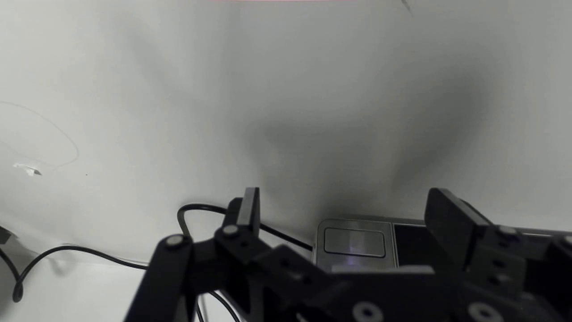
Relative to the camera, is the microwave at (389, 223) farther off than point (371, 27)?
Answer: Yep
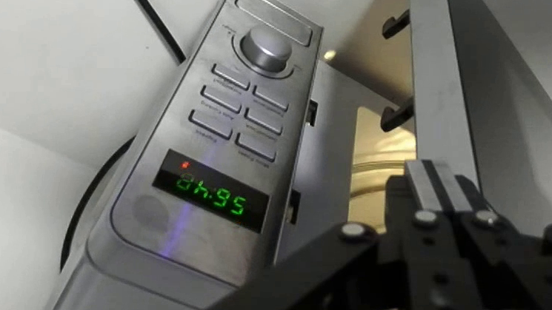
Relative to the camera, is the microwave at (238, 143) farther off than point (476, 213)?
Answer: Yep
